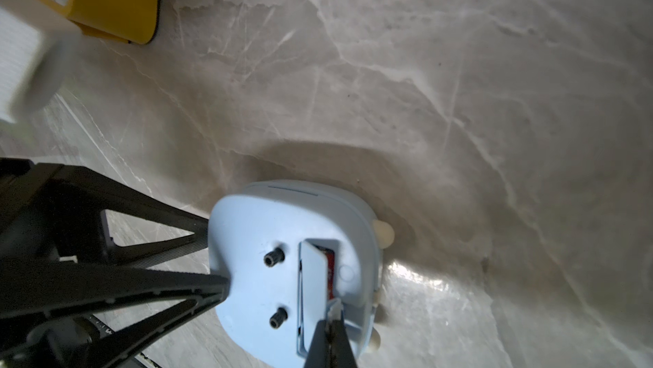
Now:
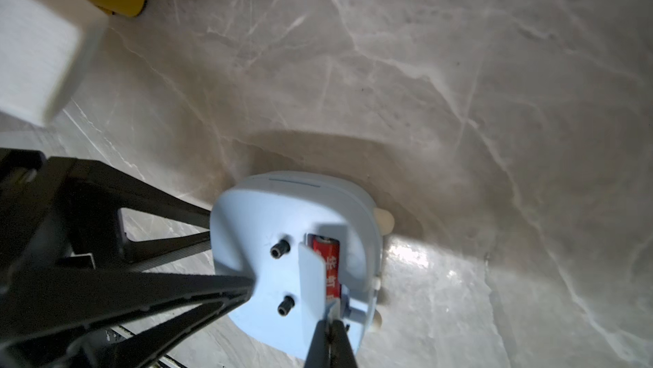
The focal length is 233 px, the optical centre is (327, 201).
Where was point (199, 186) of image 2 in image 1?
[200, 196]
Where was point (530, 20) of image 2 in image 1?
[508, 17]
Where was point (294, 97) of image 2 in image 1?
[286, 106]
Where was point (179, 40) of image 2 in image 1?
[183, 61]
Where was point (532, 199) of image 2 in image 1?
[527, 199]
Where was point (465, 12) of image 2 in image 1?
[443, 15]
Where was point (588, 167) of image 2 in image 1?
[584, 161]
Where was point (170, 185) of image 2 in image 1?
[174, 197]
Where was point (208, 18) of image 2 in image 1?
[208, 40]
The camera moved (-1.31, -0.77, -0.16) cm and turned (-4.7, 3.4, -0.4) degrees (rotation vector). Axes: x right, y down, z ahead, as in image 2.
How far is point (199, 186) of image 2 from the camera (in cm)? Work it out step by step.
Same point in image 1: (200, 196)
Lens distortion: small
Corrected for the turn = (200, 196) rotated by (4.7, -3.4, 0.4) degrees = (181, 175)
Disparity in x = 181 - 199 = -18 px
Pixels from centre = 181 - 327 = -146 px
Depth = (focal length * move right - pixels from centre * move ahead) / disparity = (233 * (-1.31) - (-146) * (-0.16)) / (-18) = (-305.23 - 23.36) / (-18) = -328.59 / (-18) = 18.3 cm
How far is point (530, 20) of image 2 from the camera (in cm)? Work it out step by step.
Same point in image 1: (508, 17)
Lens distortion: small, but non-square pixels can throw off triangulation
Depth ≈ 8.8 cm
